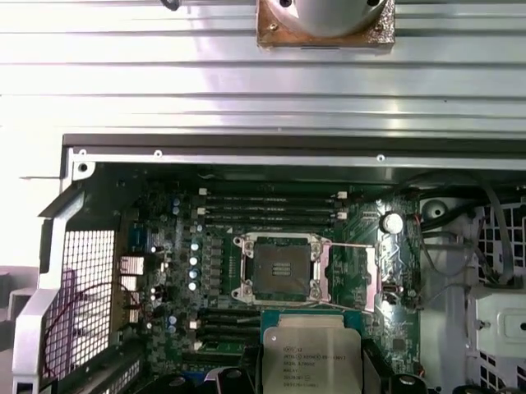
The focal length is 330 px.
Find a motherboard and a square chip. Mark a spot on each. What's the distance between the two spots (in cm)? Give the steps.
Motherboard: pixel (223, 252), depth ≈ 34.3 cm
Square chip: pixel (282, 267), depth ≈ 33.8 cm
Difference in the image plane ≈ 6.3 cm
Depth difference = 34.3 - 33.8 = 0.5 cm
Distance = √(difference in the image plane² + depth difference²) = √(6.3² + 0.5²) = 6.3 cm
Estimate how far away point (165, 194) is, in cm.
35.4
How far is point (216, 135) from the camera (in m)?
0.202
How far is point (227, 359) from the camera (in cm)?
33.3
